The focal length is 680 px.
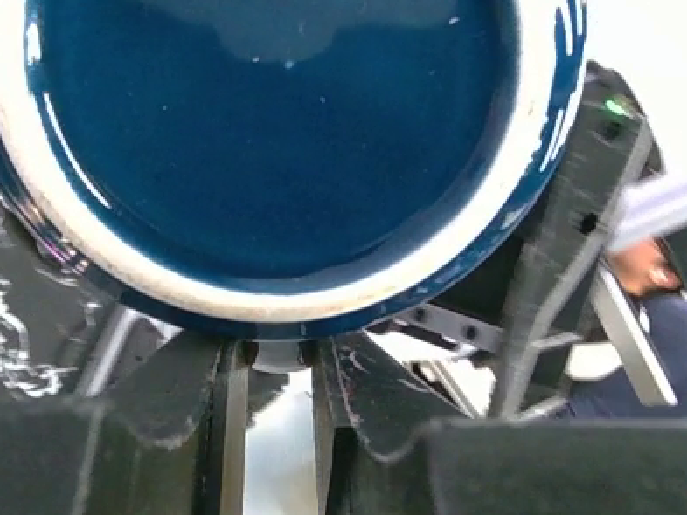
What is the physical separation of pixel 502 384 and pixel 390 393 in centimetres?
10.9

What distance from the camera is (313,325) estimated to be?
9.7 centimetres

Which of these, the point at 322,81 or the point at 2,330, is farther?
the point at 2,330

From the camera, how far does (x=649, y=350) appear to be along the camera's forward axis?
97.3cm

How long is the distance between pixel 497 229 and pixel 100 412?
0.063 metres

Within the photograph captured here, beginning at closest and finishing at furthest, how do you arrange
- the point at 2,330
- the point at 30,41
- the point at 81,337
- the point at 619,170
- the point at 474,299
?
1. the point at 30,41
2. the point at 619,170
3. the point at 474,299
4. the point at 2,330
5. the point at 81,337

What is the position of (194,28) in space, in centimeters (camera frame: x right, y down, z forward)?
(-1.8, -2.8, 8.0)

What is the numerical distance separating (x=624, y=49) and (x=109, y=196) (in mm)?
721

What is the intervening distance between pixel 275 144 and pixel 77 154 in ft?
0.084

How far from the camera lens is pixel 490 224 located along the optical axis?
91mm

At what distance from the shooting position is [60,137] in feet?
0.273

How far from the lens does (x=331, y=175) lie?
0.089 m

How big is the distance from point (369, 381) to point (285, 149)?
0.032 metres

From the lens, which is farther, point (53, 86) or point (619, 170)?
point (619, 170)

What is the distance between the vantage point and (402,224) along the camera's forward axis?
0.306ft

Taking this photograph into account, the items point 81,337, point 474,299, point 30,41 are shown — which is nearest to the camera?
point 30,41

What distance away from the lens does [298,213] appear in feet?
0.298

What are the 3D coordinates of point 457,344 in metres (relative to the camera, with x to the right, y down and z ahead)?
(0.042, 0.032, 0.263)

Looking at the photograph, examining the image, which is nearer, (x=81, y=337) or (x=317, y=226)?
(x=317, y=226)

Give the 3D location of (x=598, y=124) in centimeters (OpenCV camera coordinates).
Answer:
(8.2, -4.3, 22.4)

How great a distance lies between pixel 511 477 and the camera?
38 mm

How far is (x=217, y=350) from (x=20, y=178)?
3.7 centimetres

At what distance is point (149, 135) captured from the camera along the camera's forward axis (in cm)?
8.5
